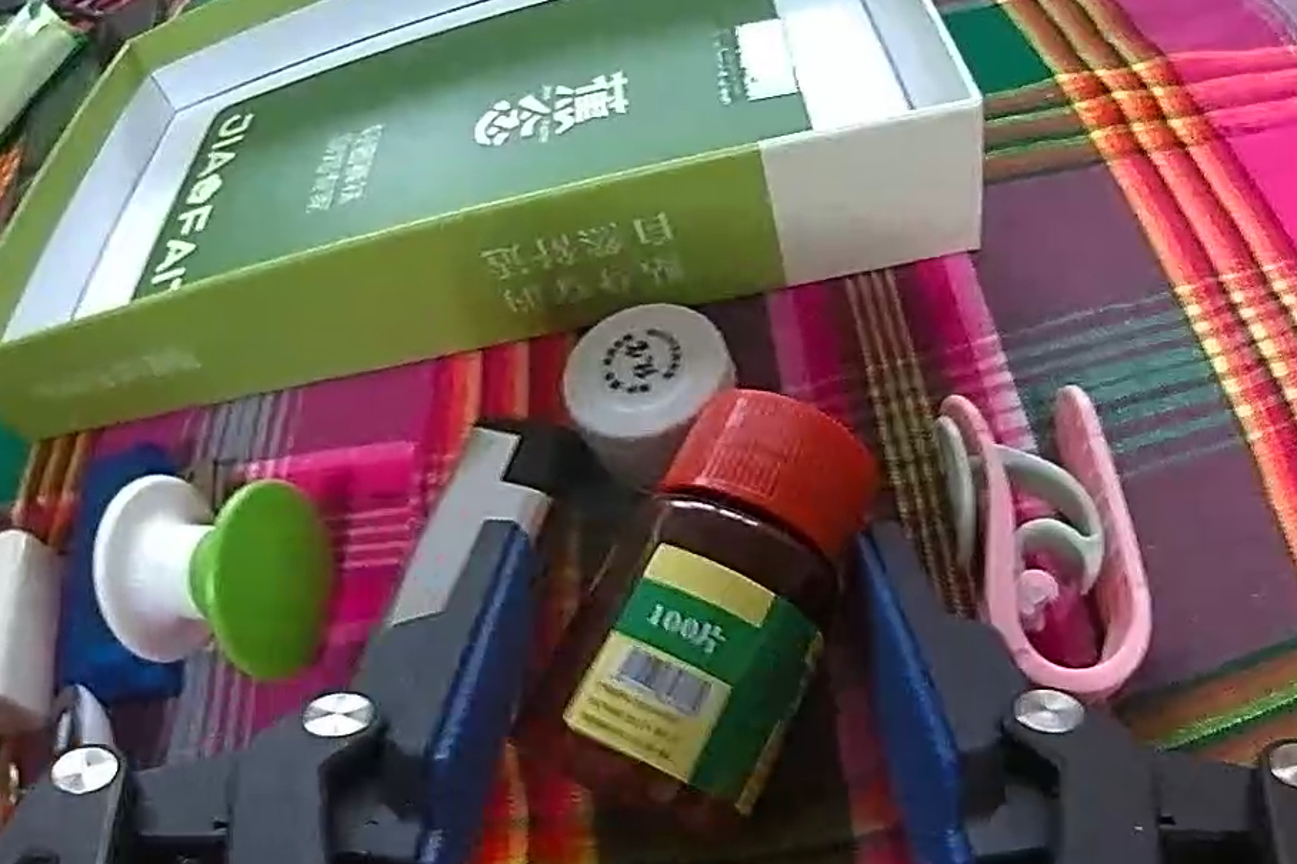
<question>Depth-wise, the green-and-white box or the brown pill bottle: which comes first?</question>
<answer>brown pill bottle</answer>
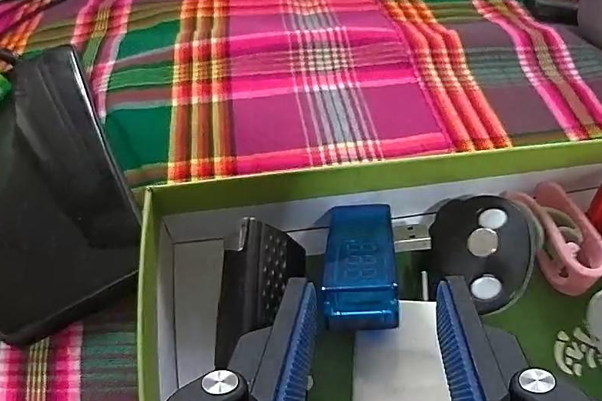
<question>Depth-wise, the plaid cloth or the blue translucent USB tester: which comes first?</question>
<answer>blue translucent USB tester</answer>
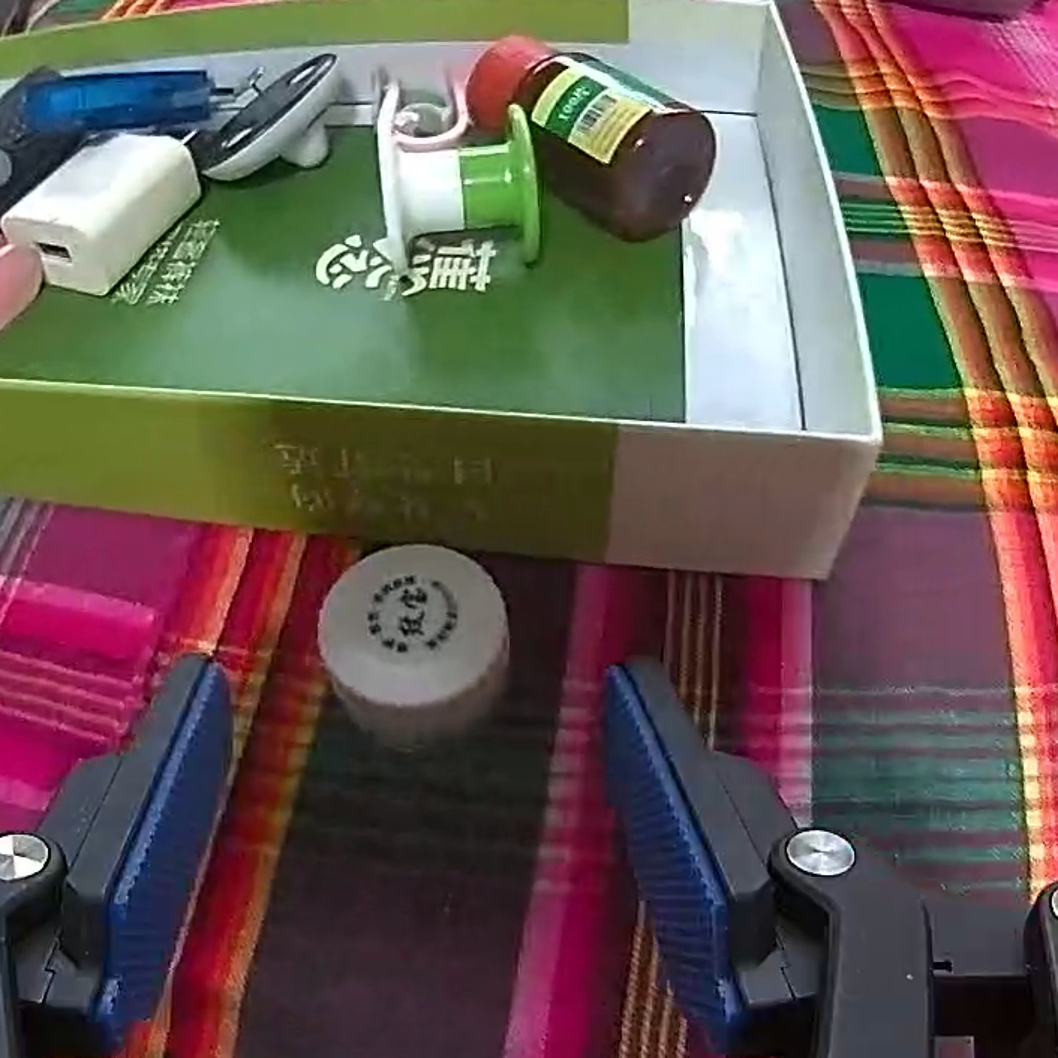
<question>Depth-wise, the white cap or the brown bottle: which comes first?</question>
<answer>white cap</answer>
